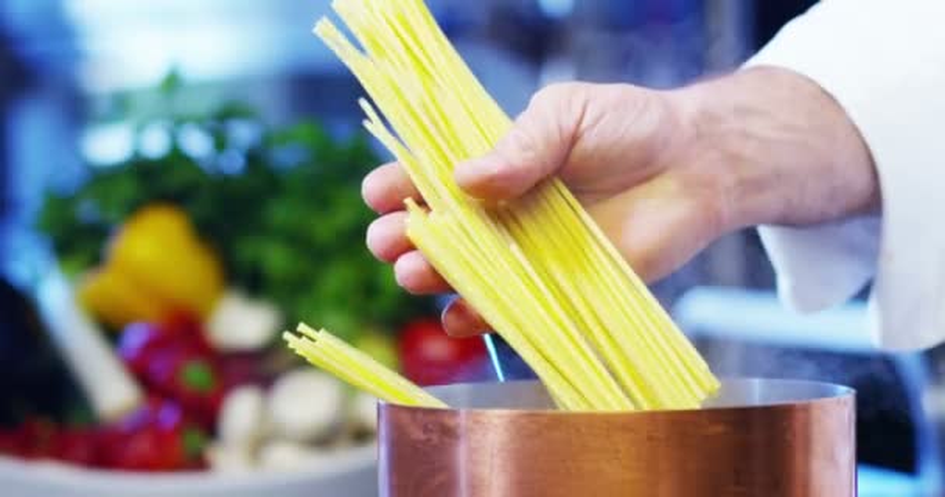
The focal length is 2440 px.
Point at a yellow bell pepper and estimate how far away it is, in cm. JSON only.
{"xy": [154, 271], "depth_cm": 155.0}
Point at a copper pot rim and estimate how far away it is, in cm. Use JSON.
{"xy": [625, 413], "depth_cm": 75.0}
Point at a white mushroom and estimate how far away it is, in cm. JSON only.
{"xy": [306, 406], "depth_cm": 147.6}
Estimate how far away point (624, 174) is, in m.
0.883
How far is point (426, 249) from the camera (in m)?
0.808
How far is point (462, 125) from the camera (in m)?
0.819
